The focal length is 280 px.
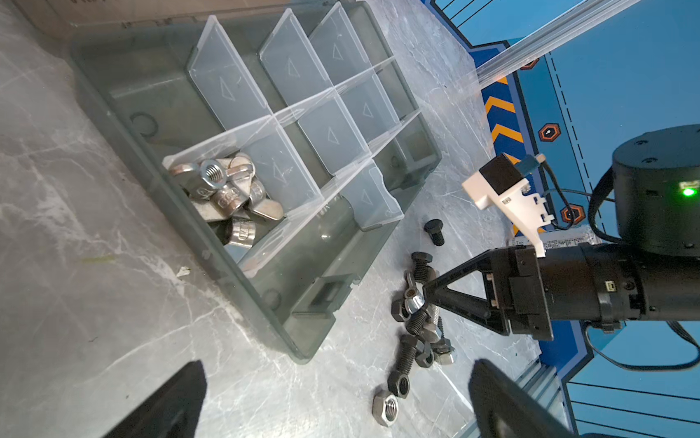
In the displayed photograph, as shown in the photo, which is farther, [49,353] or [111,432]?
[49,353]

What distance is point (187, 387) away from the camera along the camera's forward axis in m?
0.079

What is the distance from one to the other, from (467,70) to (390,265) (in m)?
0.609

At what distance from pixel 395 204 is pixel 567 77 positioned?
0.718m

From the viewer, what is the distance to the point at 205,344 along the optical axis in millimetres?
174

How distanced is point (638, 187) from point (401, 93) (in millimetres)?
239

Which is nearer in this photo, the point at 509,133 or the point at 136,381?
the point at 136,381

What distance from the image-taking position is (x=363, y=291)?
283mm

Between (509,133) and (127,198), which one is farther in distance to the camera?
(509,133)

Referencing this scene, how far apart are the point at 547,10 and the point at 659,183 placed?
2.331 ft

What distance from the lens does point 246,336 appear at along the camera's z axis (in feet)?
0.633

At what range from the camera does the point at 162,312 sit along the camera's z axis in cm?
16.2

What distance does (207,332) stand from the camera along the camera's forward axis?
177 mm

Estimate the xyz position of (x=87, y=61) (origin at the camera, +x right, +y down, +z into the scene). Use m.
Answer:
(-0.134, -0.075, 0.136)

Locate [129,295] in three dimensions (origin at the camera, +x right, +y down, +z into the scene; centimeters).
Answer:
(-12.6, 4.0, 15.3)

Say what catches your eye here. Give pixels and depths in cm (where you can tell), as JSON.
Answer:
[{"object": "smoky-grey organiser box", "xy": [253, 284]}, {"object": "silver hex nut", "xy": [385, 408], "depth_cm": 25.6}, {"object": "lone black bolt", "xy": [435, 231], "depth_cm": 38.7}, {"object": "silver wing nut", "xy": [414, 303], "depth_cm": 31.5}]

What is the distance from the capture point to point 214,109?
0.669 feet

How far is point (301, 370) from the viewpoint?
21.7 cm
